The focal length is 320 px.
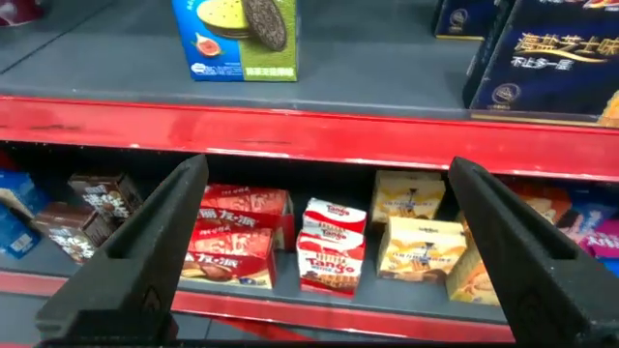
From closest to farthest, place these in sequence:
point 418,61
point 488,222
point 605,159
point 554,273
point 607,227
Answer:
1. point 554,273
2. point 488,222
3. point 605,159
4. point 418,61
5. point 607,227

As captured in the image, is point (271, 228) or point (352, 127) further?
point (271, 228)

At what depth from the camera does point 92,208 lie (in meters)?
0.535

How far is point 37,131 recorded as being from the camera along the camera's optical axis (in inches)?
11.26

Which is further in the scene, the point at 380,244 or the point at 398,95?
the point at 380,244

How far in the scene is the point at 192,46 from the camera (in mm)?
258

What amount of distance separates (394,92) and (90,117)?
268 mm

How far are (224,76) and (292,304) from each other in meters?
0.486

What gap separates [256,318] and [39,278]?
44.0 centimetres

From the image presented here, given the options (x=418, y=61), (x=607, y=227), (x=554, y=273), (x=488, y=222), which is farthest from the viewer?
(x=607, y=227)

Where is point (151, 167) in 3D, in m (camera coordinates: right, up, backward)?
(-0.375, 0.012, -0.771)

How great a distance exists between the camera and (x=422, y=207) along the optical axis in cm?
61.3

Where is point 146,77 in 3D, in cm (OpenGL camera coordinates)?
(-14.6, 8.8, -29.1)

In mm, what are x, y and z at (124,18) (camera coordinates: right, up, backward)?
(-228, 195, -398)

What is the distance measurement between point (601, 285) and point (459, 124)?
0.203 metres

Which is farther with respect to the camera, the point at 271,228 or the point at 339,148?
the point at 271,228

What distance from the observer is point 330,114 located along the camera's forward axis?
10.28 inches

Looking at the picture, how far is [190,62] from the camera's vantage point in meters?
0.269

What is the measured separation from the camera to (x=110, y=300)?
0.211 ft

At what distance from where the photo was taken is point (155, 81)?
0.935ft

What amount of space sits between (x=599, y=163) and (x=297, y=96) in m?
0.252

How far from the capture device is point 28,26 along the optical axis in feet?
1.255

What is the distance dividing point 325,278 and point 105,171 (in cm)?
45.4
